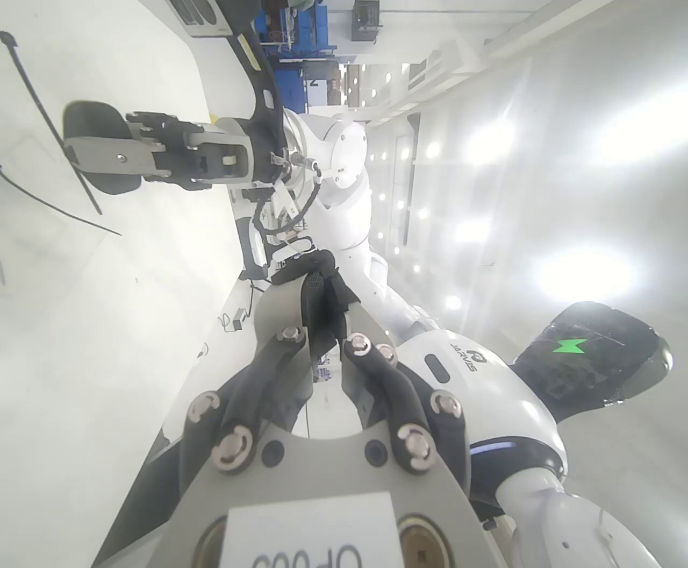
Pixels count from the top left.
Prompt: What is the depth value of the surface at (x=222, y=337)? Reply in plain English.
Response: From the lens, the surface at (x=222, y=337) is about 2.41 meters away.

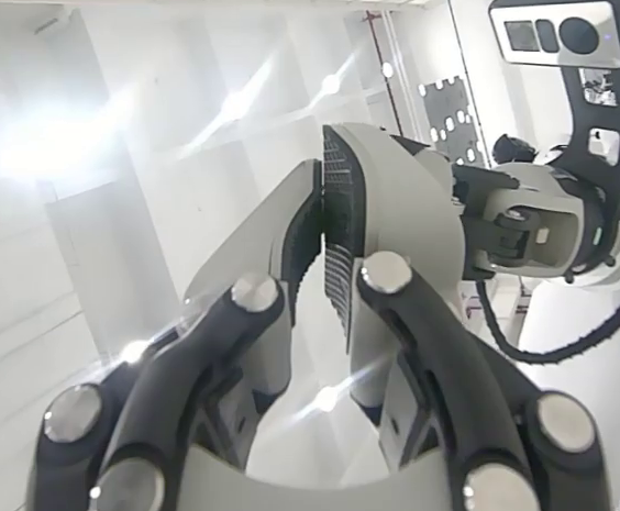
Prompt: What is the depth value of the surface at (x=24, y=173)? Reply in plain English.
Response: From the lens, the surface at (x=24, y=173) is about 4.18 meters away.

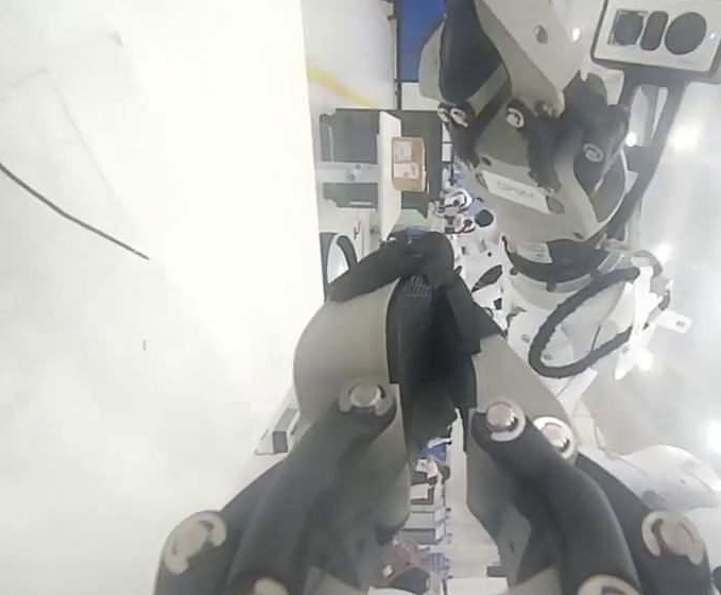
Prompt: What is the depth value of the surface at (x=687, y=420)? Reply in plain English.
Response: From the lens, the surface at (x=687, y=420) is about 4.66 meters away.

